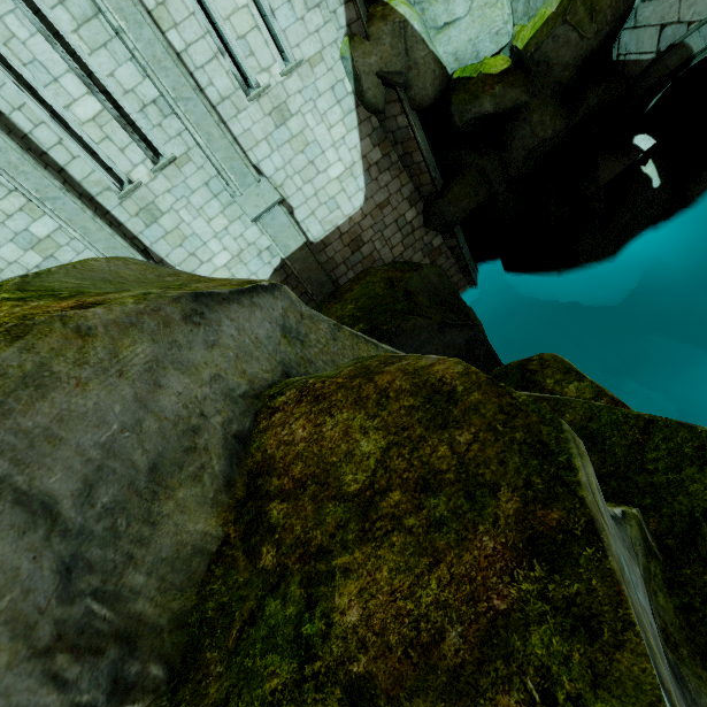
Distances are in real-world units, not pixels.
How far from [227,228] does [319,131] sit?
10.6 ft

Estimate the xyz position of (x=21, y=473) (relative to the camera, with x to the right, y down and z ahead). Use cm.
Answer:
(-118, 43, 133)

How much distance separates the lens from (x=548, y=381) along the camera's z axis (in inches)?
212

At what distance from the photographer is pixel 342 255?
10626 millimetres

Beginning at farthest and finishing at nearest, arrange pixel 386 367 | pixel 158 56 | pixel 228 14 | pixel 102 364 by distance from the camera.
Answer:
pixel 228 14, pixel 158 56, pixel 386 367, pixel 102 364

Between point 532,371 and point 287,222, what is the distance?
253 inches

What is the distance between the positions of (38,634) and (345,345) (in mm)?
2595

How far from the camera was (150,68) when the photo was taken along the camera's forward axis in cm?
658

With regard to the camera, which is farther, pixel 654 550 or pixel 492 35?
pixel 492 35

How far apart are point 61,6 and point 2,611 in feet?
29.5

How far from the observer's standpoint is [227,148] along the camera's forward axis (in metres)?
7.78

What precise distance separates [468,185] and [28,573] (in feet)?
35.6

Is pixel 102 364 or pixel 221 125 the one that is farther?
pixel 221 125

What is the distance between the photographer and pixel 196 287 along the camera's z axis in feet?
10.3

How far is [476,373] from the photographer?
1.81 meters

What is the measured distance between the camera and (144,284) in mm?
3181

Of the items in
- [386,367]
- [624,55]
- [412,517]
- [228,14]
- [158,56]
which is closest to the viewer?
[412,517]

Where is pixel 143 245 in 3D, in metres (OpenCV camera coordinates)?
(-4.80, -2.47, 8.49)

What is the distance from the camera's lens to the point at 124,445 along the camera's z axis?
5.28ft

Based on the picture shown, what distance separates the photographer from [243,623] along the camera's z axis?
1.45m

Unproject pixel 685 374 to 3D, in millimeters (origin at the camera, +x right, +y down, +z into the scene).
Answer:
(9234, 574, 10071)

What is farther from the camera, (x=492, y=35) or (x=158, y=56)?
(x=492, y=35)

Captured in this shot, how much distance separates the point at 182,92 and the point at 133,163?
5.84 feet
